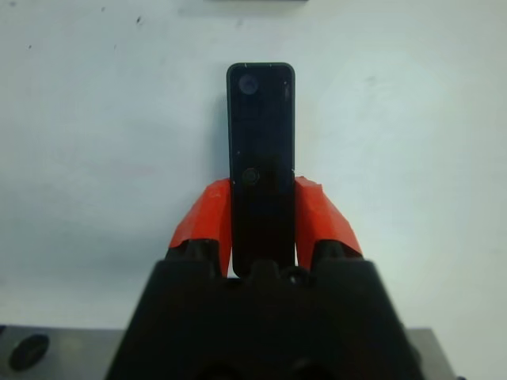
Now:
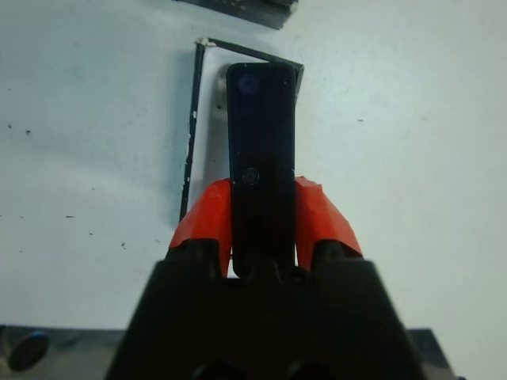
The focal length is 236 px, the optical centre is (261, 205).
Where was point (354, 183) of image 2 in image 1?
out of view
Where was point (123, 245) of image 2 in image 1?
[137, 21]
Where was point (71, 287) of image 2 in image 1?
[81, 94]
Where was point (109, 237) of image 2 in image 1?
[122, 11]
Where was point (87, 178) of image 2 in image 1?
out of view
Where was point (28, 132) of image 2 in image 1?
out of view
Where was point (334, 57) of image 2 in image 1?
out of view
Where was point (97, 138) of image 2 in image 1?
out of view
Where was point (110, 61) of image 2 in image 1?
out of view
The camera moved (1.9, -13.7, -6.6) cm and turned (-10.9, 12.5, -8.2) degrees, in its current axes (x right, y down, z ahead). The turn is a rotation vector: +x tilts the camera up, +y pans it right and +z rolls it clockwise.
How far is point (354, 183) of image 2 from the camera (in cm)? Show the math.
Same point in image 1: out of view, so can't triangulate
Depth ~ 15.6 cm
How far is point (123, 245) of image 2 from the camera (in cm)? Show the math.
Same point in image 1: (137, 21)
Lens distortion: small
Corrected for the turn = (137, 21) rotated by (10.9, -12.5, 8.2) degrees = (66, -138)
Parallax in y = -138 - 245 = -383 px
Pixels from centre = -138 - 205 = -343 px
Depth = (focal length * move down - pixels from centre * move ahead) / parallax = (236 * (-13.7) - (-343) * (-6.6)) / (-383) = (-3233.2 - 2263.8) / (-383) = -5497 / (-383) = 14.4 cm
